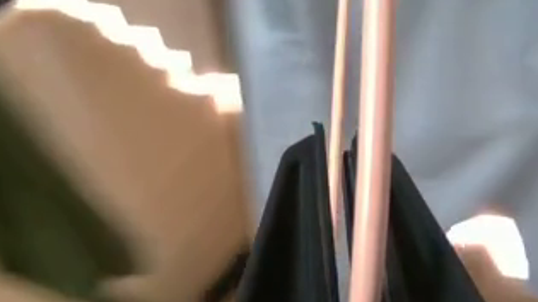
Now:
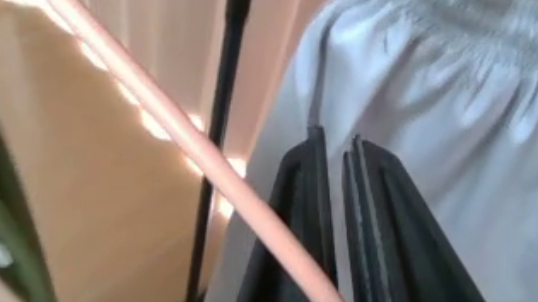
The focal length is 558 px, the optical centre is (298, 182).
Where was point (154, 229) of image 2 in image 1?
[213, 175]
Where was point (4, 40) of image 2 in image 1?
[38, 47]
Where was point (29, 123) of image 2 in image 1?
[80, 113]
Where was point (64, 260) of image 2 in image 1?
[142, 221]
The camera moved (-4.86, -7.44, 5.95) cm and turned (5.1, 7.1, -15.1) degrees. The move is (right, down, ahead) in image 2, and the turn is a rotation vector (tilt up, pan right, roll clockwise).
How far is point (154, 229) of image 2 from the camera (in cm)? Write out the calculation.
Same point in image 1: (213, 175)
Lens distortion: small
With the camera's turn undone = (213, 175) rotated by (-5.1, -7.1, 15.1) degrees = (139, 193)
Disparity in y = 193 - 229 = -36 px
Pixels from centre = 193 - 182 = 11 px
Depth = (focal length * move down - pixels from centre * move ahead) / disparity = (558 * (-7.44) - 11 * 5.95) / (-36) = (-4151.52 - 65.45) / (-36) = -4216.97 / (-36) = 117.1 cm
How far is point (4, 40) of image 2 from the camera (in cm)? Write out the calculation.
Same point in image 1: (38, 47)
Lens distortion: small
With the camera's turn undone = (38, 47) rotated by (-5.1, -7.1, 15.1) degrees = (-3, 17)
Disparity in y = 17 - 40 = -23 px
Pixels from centre = 17 - 182 = -165 px
Depth = (focal length * move down - pixels from centre * move ahead) / disparity = (558 * (-7.44) - (-165) * 5.95) / (-23) = (-4151.52 - (-981.75)) / (-23) = -3169.77 / (-23) = 137.8 cm
